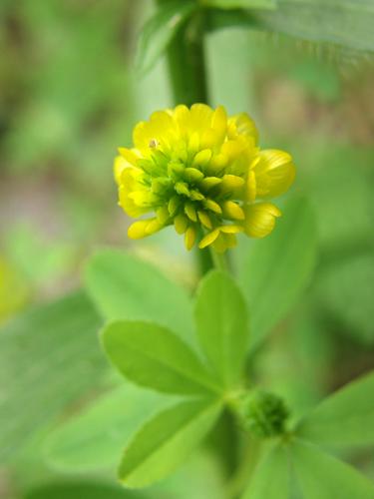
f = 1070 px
Measured point to point, pixel (221,126) and the green leaflet seen at (278,268) are 1.0 in apart.
The camera sees the unopened green bud seen at (263,414) at a depth of 3.1 in.
For the yellow petal seen at (273,173) versus the green leaflet seen at (278,268), closer to the camera is the yellow petal.
A string stretched from the unopened green bud seen at (263,414) to the hop clover flower seen at (201,176) would measure 0.8 in.
From the lens, pixel (209,193) is about 2.8 in away.
Comparing the hop clover flower with pixel (84,332), the object at greater depth is pixel (84,332).
The distance from pixel (341,1) to the yellow petal seen at (273,173) is 1.0 in.
The image puts pixel (341,1) at a depth of 3.5 in.
